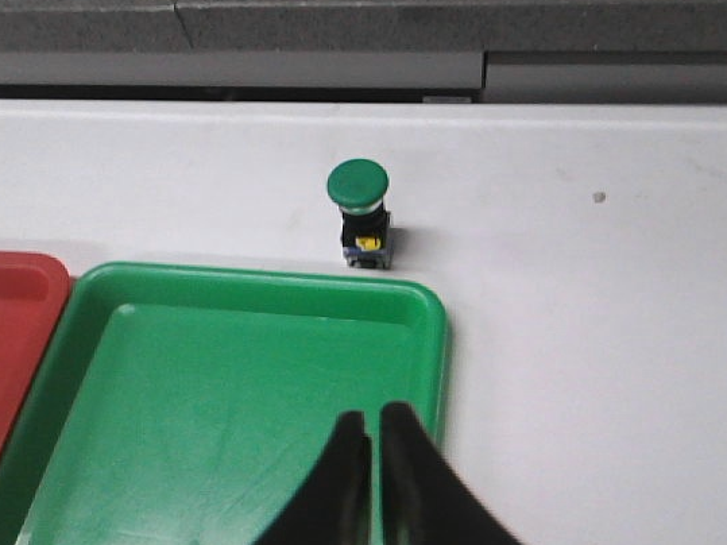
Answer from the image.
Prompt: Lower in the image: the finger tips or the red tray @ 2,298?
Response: In the image, the finger tips appear lower than the red tray @ 2,298.

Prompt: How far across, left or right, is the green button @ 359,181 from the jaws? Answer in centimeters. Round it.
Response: I'd say 1 cm to the left.

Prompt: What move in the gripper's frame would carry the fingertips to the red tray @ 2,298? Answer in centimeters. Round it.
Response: Shift 27 cm to the left, 11 cm down and 34 cm forward.

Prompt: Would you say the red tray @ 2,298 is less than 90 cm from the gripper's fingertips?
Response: yes

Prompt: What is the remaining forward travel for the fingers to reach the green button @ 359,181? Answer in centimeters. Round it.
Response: 30 cm ahead.

